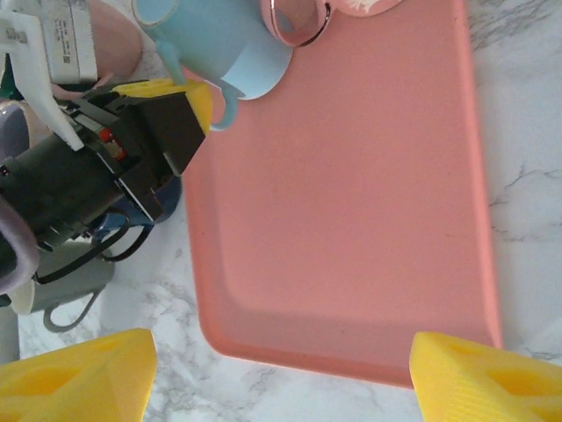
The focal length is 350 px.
Q1. What is the distance between the camera and pixel <152, 318>?
a) 75 centimetres b) 13 centimetres c) 42 centimetres d) 24 centimetres
A1. c) 42 centimetres

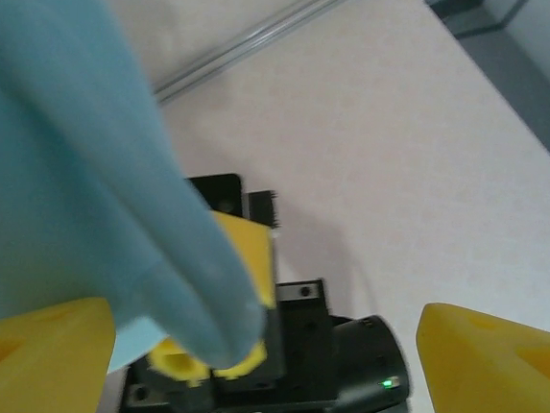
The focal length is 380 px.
Q2. What is the distance between the camera and pixel <234, 7>?
a) 38 centimetres b) 66 centimetres
A2. b) 66 centimetres

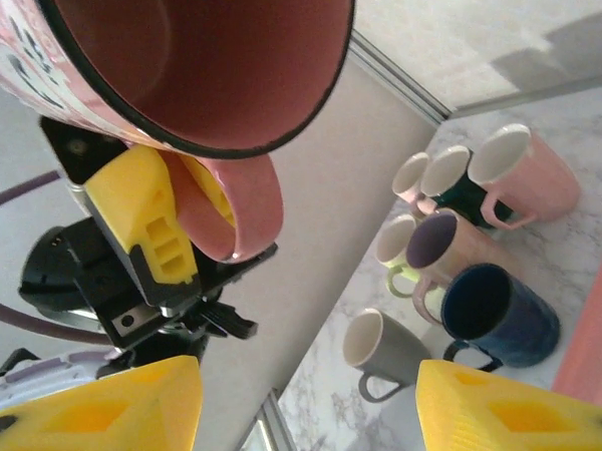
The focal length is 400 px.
Q3. What is the distance between the camera and pixel <32, 395>?
a) 36 centimetres b) 173 centimetres c) 79 centimetres d) 381 centimetres
A3. a) 36 centimetres

